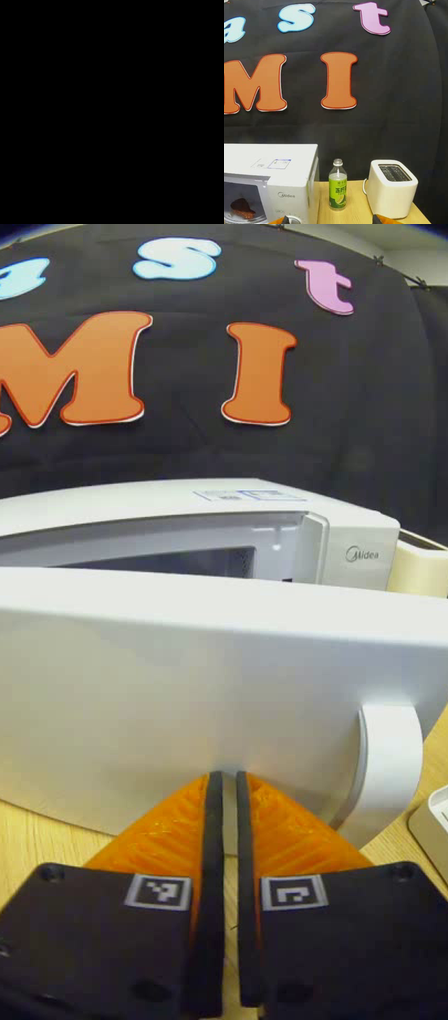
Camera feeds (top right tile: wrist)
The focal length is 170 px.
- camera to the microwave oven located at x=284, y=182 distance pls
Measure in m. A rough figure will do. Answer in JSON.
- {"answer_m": 0.28}
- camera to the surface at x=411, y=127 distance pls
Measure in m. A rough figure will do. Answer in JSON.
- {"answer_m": 0.77}
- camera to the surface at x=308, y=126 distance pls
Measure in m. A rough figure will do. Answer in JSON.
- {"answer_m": 0.76}
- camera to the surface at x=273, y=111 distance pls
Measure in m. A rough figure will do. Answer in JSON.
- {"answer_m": 0.75}
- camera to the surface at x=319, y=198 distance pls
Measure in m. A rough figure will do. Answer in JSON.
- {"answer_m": 0.54}
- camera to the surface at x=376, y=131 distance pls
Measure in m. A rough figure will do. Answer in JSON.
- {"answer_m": 0.77}
